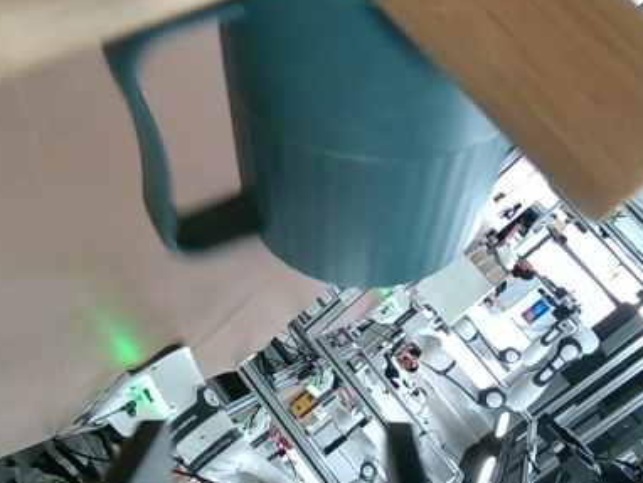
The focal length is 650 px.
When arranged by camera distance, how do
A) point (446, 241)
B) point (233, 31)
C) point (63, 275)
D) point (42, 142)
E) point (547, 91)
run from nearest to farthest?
point (547, 91), point (233, 31), point (446, 241), point (42, 142), point (63, 275)

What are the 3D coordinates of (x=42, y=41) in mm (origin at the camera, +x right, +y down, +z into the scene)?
(-35, -25, 81)

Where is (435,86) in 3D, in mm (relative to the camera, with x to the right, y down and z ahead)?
(22, -30, 127)

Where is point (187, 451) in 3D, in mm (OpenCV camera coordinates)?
(-243, 382, 1185)

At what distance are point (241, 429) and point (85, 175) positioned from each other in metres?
0.771

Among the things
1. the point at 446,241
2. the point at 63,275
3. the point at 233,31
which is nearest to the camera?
the point at 233,31

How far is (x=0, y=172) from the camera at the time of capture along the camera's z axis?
1.567ft

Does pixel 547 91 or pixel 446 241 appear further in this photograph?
pixel 446 241

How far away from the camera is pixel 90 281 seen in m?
0.738

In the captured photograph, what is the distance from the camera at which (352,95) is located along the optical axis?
5.05 inches

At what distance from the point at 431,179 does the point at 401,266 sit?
0.035 metres

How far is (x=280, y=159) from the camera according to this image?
0.152 meters

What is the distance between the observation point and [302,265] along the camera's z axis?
182 millimetres

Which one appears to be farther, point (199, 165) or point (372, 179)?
point (199, 165)

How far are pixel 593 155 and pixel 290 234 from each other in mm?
102

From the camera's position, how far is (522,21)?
0.085 m

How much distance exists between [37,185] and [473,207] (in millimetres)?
443

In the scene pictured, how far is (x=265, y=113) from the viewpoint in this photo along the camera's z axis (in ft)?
0.469

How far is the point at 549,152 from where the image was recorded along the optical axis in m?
0.085

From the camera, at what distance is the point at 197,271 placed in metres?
0.966

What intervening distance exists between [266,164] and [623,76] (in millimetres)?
92

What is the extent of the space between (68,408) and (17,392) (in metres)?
0.238

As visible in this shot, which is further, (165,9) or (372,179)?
(372,179)
